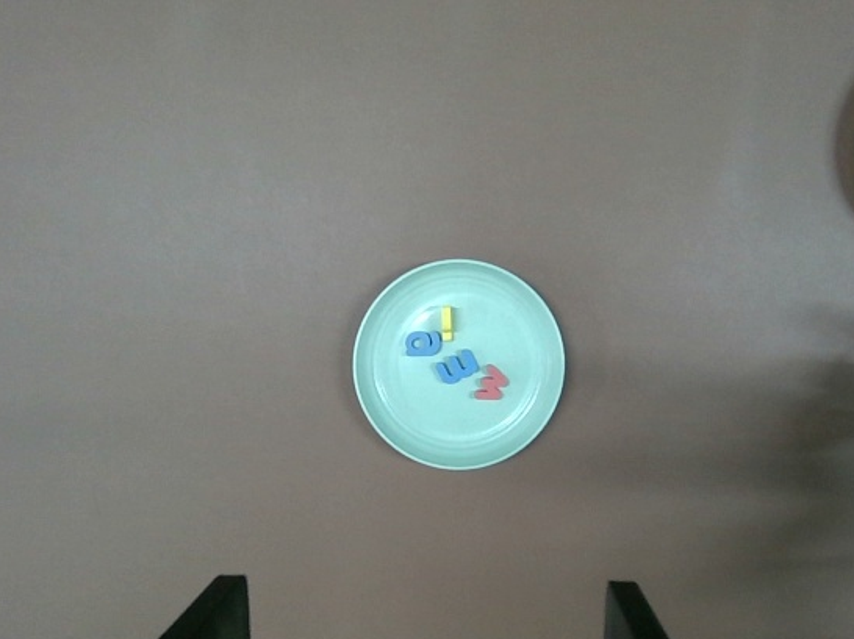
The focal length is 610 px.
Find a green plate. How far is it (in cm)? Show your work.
Location: (390, 410)
Edge pixels: (352, 364), (565, 364)
Apparent size = 565 − 352 = 213 px
Real size ≈ 20.1 cm
Depth = focal length × real size ÷ apparent size = 610 × 20.1 ÷ 213 = 57.6 cm
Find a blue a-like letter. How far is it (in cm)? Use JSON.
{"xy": [423, 341], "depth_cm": 58.5}
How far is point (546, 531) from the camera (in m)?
0.626
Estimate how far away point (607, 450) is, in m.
0.616
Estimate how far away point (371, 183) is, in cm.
57.2
